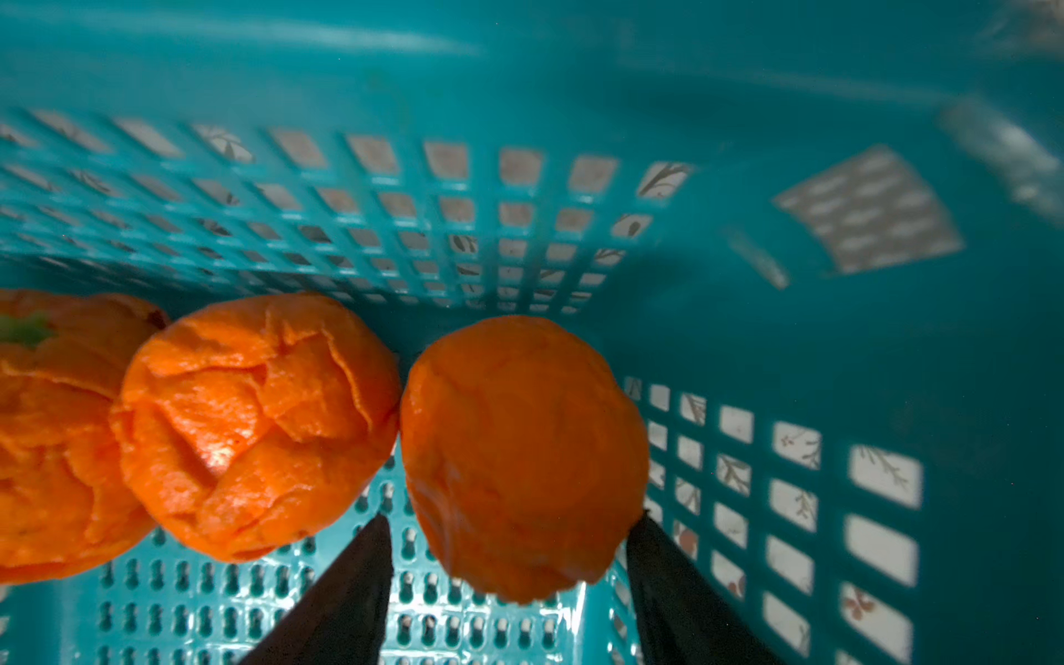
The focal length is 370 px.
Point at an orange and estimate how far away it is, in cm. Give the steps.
Location: (256, 409)
Endpoints: (210, 306), (309, 534)
Size in pixels = sqrt((309 - 210)**2 + (534 - 306)**2) = 249 px
Physical size ~ 6.0 cm
Depth = focal length * physical size / size in pixels = 370 * 6.0 / 249 = 8.9 cm
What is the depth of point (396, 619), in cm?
14.3
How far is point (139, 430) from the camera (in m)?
0.087
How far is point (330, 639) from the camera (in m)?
0.063
